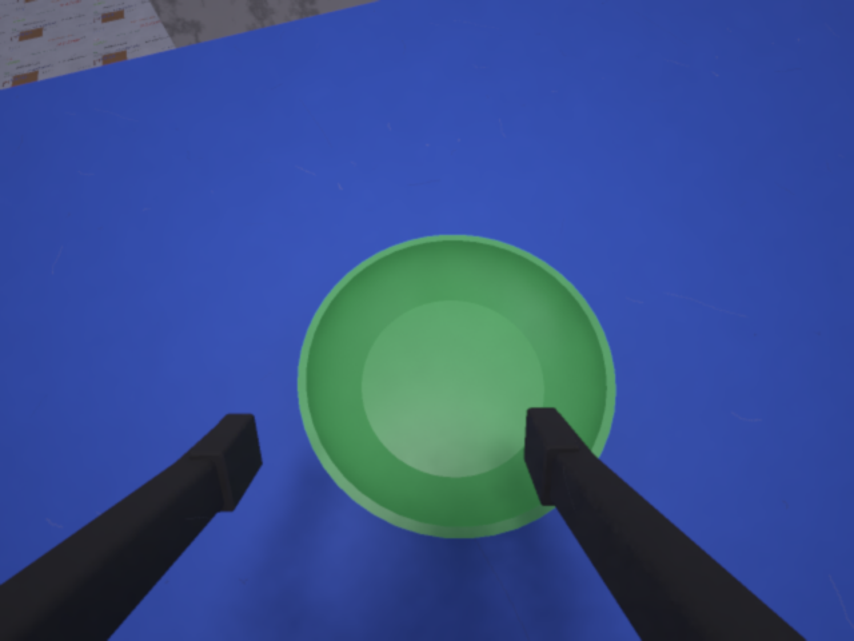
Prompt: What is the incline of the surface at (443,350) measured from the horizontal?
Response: 0 deg

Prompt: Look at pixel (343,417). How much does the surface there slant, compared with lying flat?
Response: 48 deg

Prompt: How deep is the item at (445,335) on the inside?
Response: 2.5 cm

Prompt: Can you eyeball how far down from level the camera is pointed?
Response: 64 deg

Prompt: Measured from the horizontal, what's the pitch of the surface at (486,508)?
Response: 57 deg

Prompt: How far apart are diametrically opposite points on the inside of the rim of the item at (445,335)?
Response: 11.3 cm

